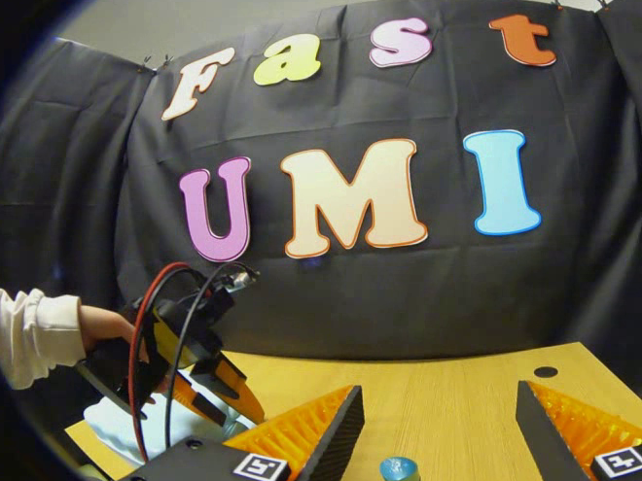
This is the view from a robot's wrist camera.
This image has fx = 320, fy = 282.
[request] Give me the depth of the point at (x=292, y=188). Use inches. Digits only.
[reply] 34.9
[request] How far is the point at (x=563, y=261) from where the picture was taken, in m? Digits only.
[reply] 0.623
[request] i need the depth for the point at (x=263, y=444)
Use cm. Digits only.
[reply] 9.6
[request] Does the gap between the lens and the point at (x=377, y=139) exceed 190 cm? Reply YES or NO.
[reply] NO.
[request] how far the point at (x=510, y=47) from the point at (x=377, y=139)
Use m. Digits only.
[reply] 0.623
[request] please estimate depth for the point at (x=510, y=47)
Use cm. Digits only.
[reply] 73.7
